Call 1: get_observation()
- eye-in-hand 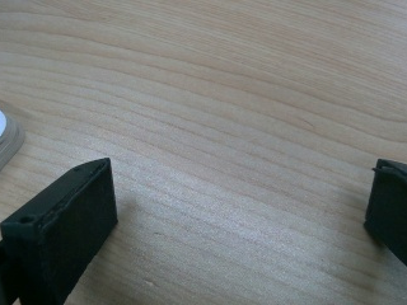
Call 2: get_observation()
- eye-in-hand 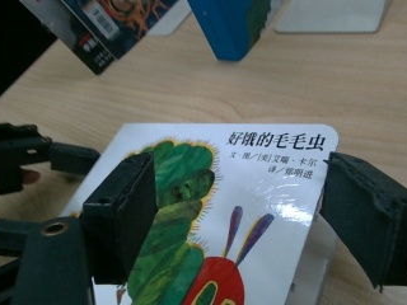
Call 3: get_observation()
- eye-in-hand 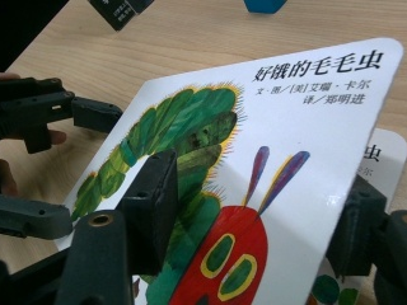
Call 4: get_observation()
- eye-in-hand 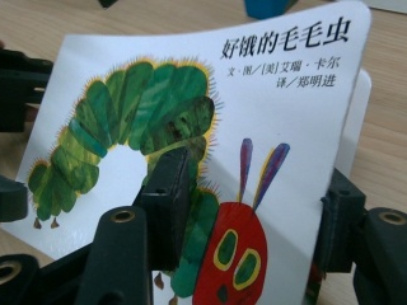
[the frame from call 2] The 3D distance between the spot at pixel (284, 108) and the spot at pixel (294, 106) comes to 0.7 cm.
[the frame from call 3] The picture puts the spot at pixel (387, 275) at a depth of 6.1 cm.
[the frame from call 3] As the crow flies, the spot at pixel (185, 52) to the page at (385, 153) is 17.6 cm.
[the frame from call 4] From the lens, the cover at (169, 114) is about 10.8 cm away.
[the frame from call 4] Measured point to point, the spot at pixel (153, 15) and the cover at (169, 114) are 20.4 cm apart.
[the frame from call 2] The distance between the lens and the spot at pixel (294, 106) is 18.8 cm.
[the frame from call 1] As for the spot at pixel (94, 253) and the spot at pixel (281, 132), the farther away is the spot at pixel (281, 132).
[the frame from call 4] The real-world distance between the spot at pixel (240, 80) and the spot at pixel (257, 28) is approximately 1.9 cm.
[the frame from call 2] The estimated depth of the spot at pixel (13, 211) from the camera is 26.7 cm.
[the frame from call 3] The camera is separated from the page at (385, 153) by 12.6 cm.
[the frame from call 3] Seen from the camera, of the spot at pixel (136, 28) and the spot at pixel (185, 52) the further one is the spot at pixel (136, 28).
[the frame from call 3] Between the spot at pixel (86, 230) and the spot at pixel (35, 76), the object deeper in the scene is the spot at pixel (35, 76).
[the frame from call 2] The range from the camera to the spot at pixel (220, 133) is 16.5 cm.
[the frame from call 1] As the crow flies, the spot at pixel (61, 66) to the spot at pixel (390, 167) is 14.2 cm.
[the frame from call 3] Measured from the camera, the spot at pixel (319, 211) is 6.7 cm away.
